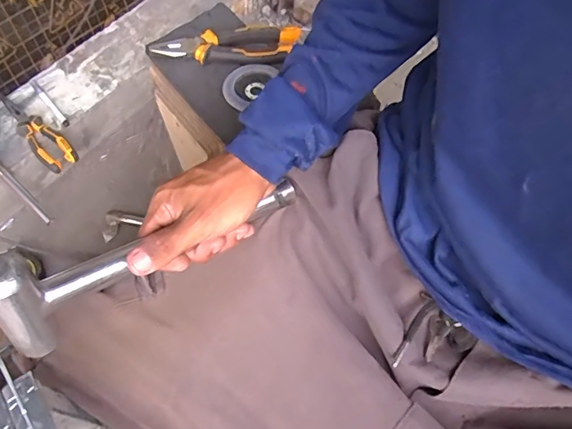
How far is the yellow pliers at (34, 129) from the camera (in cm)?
82.5
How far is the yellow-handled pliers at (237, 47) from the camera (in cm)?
61.3
